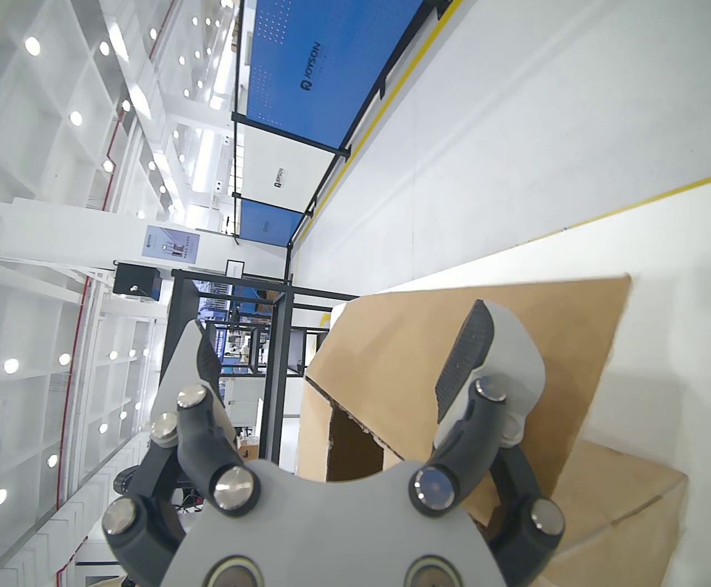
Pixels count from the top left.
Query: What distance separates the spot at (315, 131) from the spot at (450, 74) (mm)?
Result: roughly 1472 mm
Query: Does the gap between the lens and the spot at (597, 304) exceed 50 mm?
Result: yes
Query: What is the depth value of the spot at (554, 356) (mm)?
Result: roughly 105 mm
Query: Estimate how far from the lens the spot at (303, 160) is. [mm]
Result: roughly 2892 mm
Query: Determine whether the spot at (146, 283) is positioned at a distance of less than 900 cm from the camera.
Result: yes
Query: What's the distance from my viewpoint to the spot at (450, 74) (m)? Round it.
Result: roughly 1.46 m
